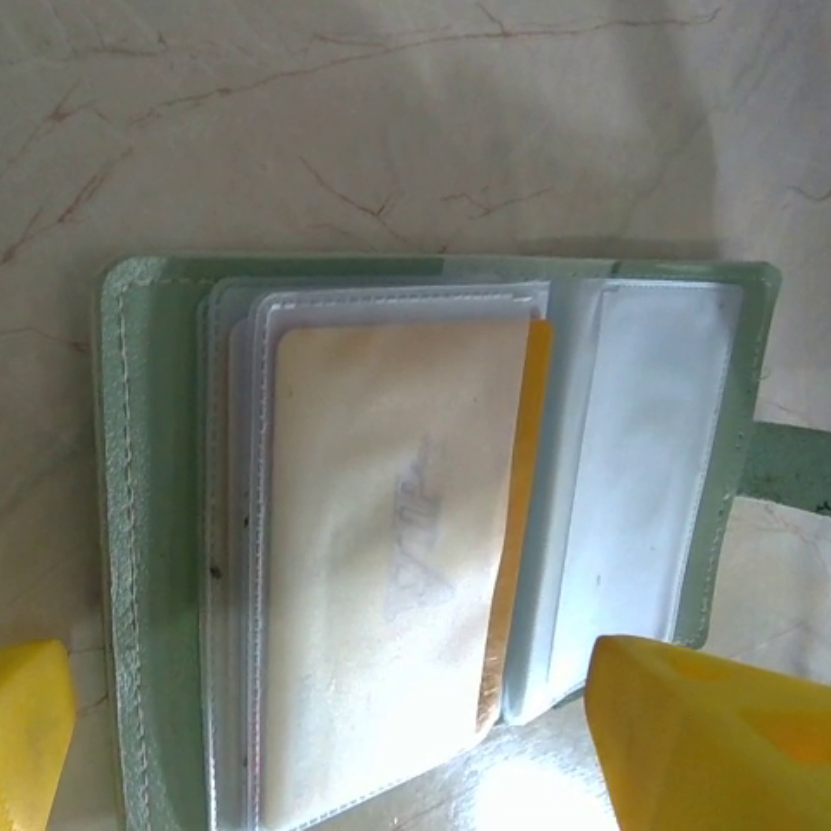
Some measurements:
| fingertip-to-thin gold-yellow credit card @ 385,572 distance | 2.4 centimetres |
